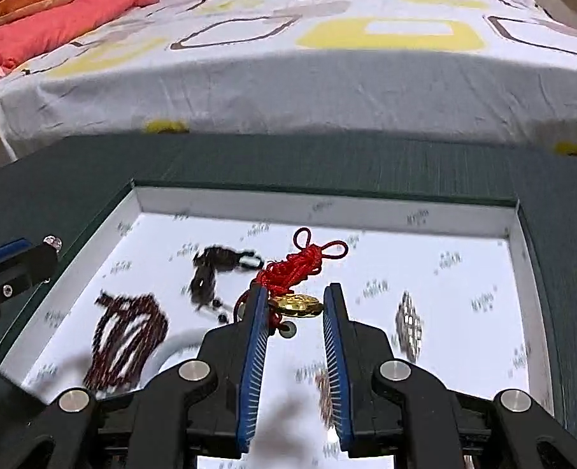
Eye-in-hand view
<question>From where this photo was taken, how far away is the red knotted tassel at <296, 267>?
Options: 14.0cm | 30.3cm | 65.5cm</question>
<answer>14.0cm</answer>
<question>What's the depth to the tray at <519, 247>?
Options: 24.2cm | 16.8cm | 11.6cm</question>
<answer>24.2cm</answer>
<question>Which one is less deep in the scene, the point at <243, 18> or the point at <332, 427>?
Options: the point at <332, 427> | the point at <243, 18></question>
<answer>the point at <332, 427></answer>
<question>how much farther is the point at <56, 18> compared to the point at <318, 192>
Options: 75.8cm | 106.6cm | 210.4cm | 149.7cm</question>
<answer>75.8cm</answer>
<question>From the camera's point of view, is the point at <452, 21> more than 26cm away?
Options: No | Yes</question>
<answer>Yes</answer>
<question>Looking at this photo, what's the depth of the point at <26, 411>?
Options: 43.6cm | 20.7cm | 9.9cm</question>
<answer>20.7cm</answer>
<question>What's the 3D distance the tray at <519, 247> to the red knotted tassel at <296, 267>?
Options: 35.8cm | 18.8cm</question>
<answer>18.8cm</answer>
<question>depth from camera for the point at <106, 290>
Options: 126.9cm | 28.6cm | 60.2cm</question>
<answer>28.6cm</answer>
